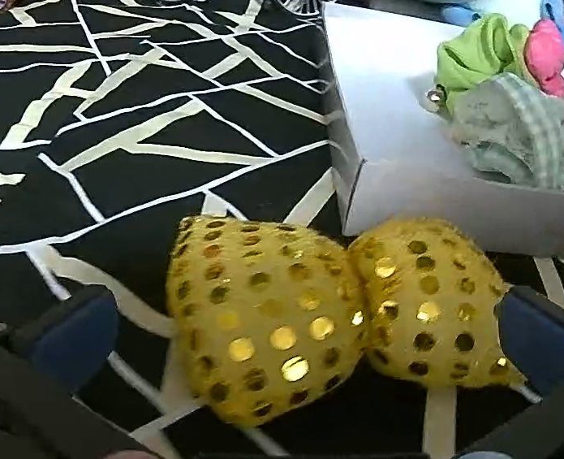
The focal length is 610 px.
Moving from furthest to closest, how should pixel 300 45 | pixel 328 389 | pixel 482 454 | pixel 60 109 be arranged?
pixel 300 45
pixel 60 109
pixel 328 389
pixel 482 454

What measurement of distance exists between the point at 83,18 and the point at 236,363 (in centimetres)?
33.4

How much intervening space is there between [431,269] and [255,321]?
0.058m

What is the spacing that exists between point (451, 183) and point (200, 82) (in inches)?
6.81

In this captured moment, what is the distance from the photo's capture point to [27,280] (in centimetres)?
19.7

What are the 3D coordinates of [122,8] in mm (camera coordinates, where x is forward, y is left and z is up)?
(437, 126, 168)

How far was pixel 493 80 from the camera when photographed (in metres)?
0.267

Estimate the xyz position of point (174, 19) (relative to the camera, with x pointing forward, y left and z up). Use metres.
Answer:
(0.434, 0.082, 0.157)

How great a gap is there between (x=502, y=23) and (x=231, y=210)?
0.618 ft

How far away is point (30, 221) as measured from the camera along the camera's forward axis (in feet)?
0.729

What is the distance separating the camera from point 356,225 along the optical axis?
0.246 meters

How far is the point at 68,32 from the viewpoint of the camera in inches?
14.73

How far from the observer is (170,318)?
0.659 feet

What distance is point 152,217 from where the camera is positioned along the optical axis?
0.240 m

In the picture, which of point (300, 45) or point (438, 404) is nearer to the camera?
point (438, 404)

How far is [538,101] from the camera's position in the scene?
0.812 feet

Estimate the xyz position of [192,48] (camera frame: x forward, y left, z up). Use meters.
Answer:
(0.389, 0.060, 0.119)

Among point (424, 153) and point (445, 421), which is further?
point (424, 153)

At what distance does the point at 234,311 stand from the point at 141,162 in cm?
12.2

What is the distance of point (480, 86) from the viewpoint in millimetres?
276

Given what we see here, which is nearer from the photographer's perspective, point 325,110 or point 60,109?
point 60,109

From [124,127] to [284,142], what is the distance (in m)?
0.081

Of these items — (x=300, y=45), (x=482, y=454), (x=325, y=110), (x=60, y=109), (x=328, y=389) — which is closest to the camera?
(x=482, y=454)
